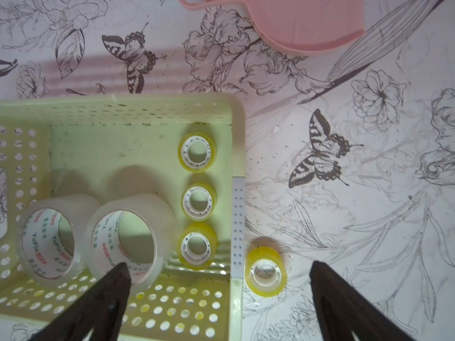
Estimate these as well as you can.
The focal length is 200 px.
What's the z-distance of the yellow tape roll near (265, 271) from the camera?
Around 24 cm.
What's the z-distance of the pink scoop near (306, 23) from the camera?
Around 23 cm.
Before approaching the pink scoop near (306, 23), how far must I move horizontally and vertically to be lined up?
10 cm right, then 12 cm up.
Which side of the fingers is the yellow tape roll near (265, 271) on, and how far over?
5 cm right.
